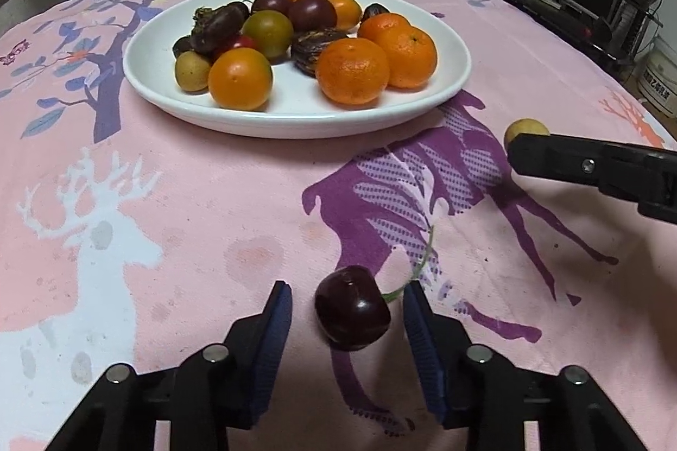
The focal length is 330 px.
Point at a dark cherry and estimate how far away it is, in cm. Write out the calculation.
Position in the image: (352, 310)
Edges: (320, 323), (380, 294)
Apparent span = sqrt((380 - 320)**2 + (323 - 294)**2) = 67 px
Real span ~ 2.3 cm
Depth = focal length * real span / apparent span = 330 * 2.3 / 67 = 11.3 cm
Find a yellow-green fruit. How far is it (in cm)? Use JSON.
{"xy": [533, 126], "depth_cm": 13.9}
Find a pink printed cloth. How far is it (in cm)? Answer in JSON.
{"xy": [101, 229], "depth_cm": 13.5}
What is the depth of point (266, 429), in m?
0.097
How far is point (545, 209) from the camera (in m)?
0.177
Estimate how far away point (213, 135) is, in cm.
17.6
